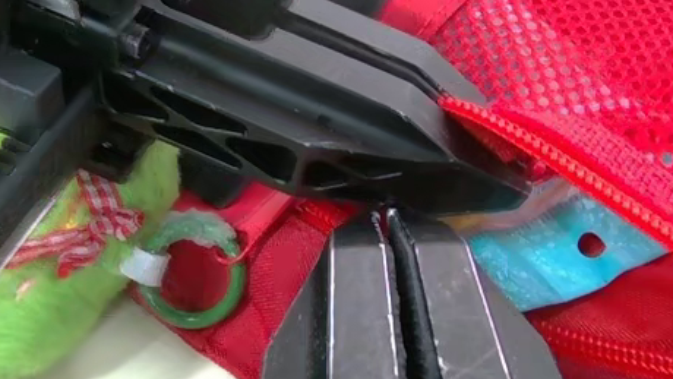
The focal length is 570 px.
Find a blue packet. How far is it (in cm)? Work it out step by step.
Location: (556, 239)
Endpoints: (553, 211), (586, 294)
Size in pixels = √((586 - 553)² + (294 - 211)²) = 89 px
Real size ≈ 1.8 cm
Distance from the camera = focal length × real size / size in pixels = 570 × 1.8 / 89 = 11.5 cm
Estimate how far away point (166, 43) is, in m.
0.09
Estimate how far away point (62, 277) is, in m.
0.13
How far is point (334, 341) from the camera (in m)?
0.06
